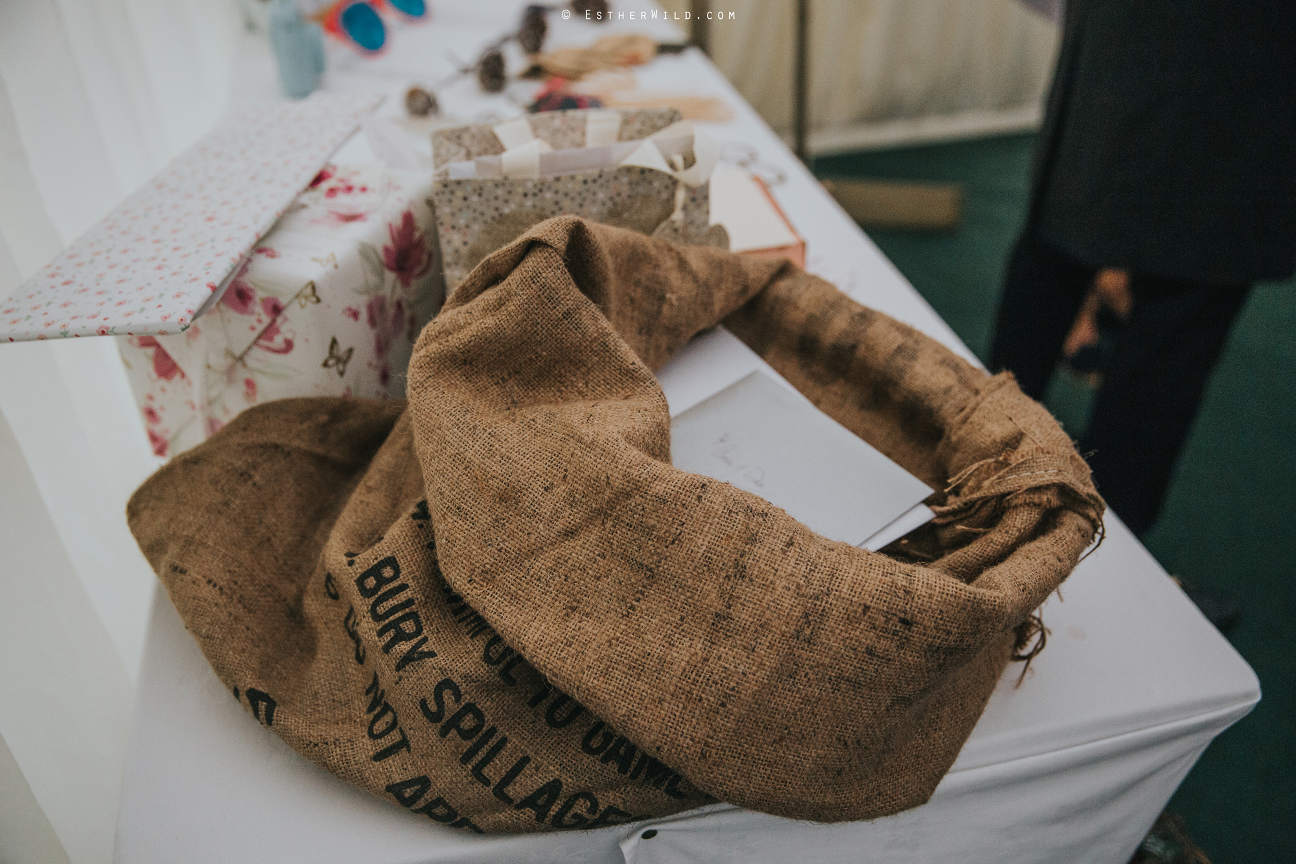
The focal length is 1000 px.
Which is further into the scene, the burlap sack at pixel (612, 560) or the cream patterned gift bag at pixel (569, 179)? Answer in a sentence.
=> Measured from the camera, the farther of the burlap sack at pixel (612, 560) and the cream patterned gift bag at pixel (569, 179) is the cream patterned gift bag.
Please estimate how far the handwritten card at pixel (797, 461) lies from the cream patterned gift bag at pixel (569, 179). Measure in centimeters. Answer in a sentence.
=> In the real scene, the handwritten card at pixel (797, 461) and the cream patterned gift bag at pixel (569, 179) are separated by 26.3 centimetres, point to point.
